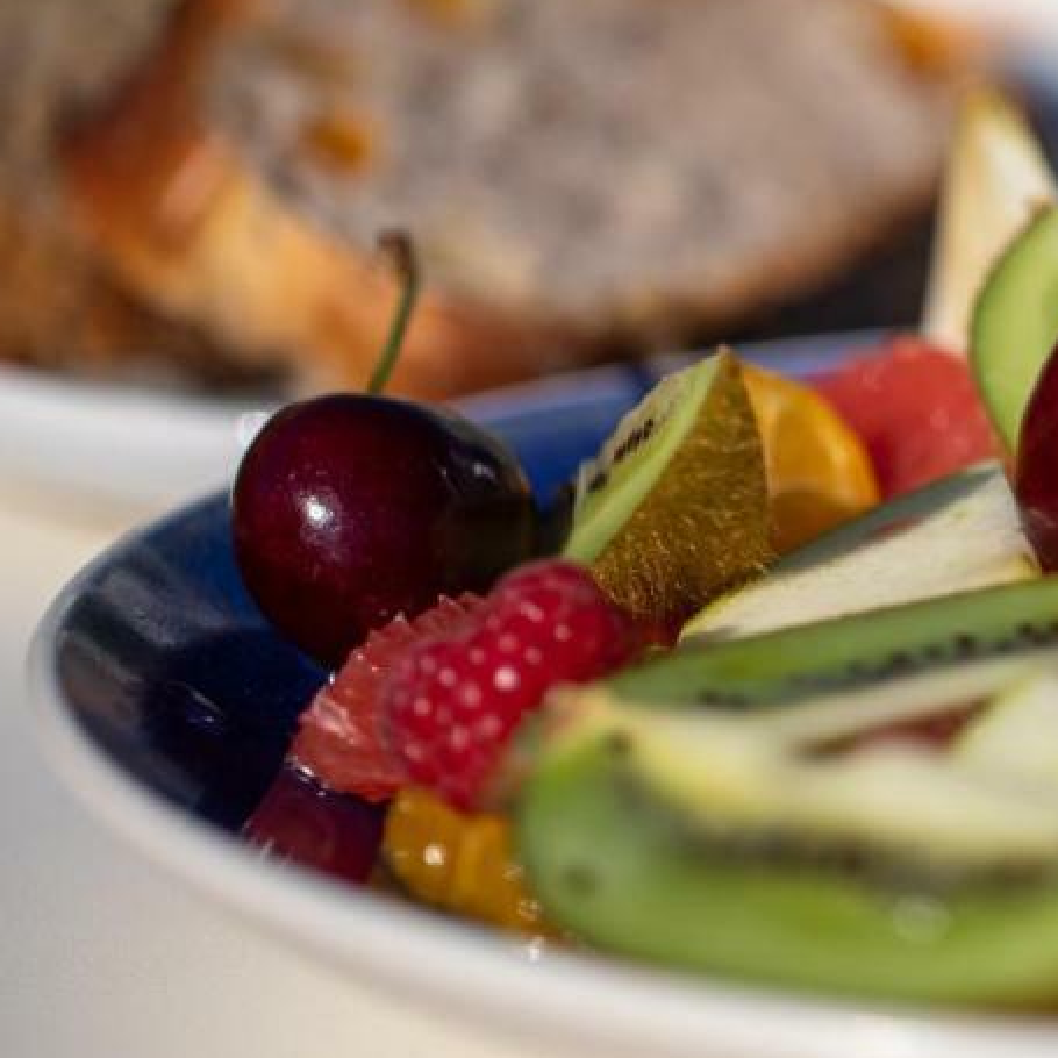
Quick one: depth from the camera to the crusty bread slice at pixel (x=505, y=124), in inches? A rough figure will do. 25 inches
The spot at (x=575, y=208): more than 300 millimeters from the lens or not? yes
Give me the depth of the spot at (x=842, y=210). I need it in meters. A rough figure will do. 0.64 meters
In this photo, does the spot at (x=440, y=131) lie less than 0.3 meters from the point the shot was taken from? no
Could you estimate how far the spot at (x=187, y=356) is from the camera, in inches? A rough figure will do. 24 inches
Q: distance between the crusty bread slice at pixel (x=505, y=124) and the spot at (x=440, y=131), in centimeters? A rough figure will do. 1 centimeter
